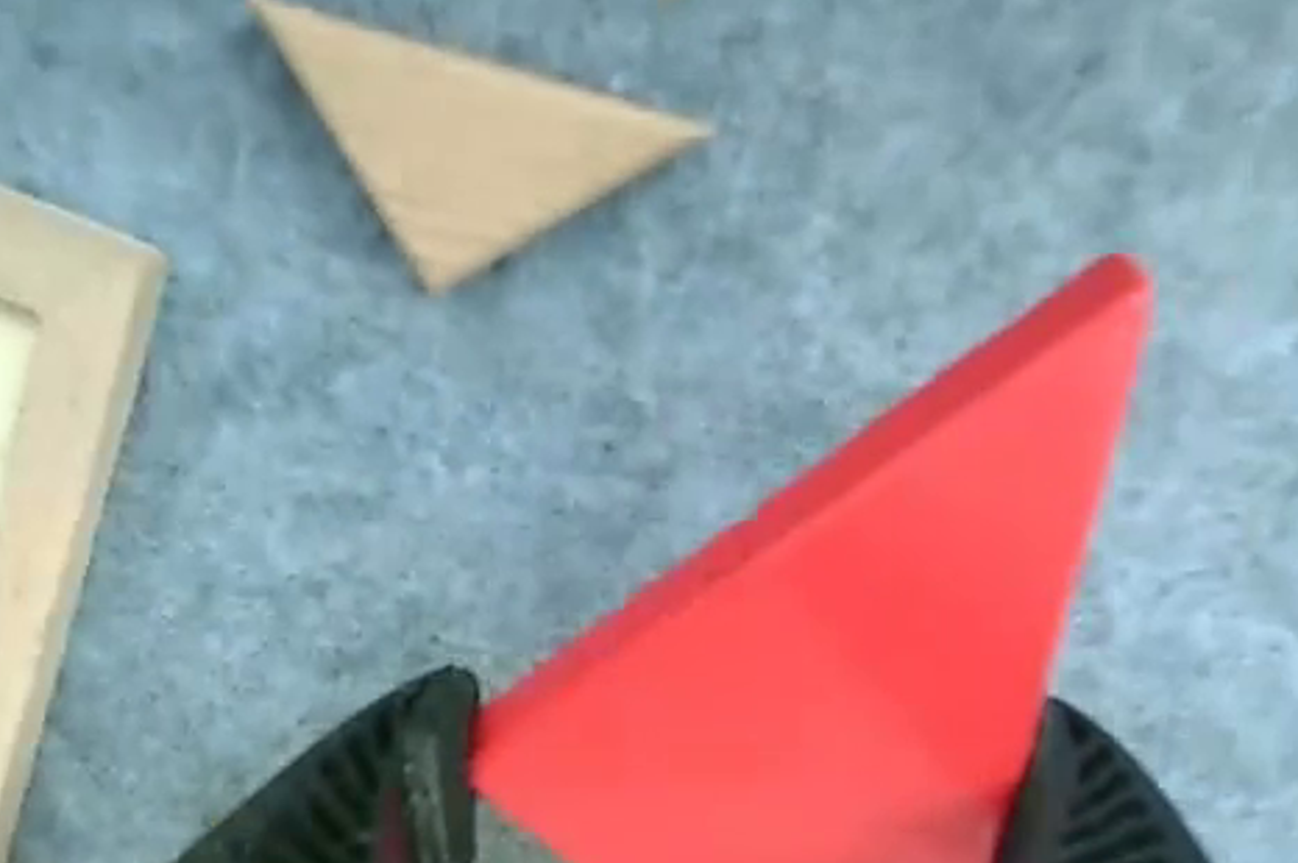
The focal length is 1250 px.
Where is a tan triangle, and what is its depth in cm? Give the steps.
Location: (469, 154)
Endpoints: (418, 272), (481, 59)
Size in the image = √((481 − 418)² + (272 − 59)²) = 222 px
Actual size ≈ 2.3 cm
Depth = focal length × actual size ÷ size in the image = 1250 × 2.3 ÷ 222 = 13.0 cm
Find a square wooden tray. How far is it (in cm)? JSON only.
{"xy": [76, 505], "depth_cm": 14.3}
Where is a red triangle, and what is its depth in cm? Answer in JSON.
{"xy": [831, 697], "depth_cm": 10.6}
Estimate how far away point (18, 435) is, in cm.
14.1
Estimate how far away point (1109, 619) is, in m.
0.16
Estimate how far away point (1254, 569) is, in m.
0.15
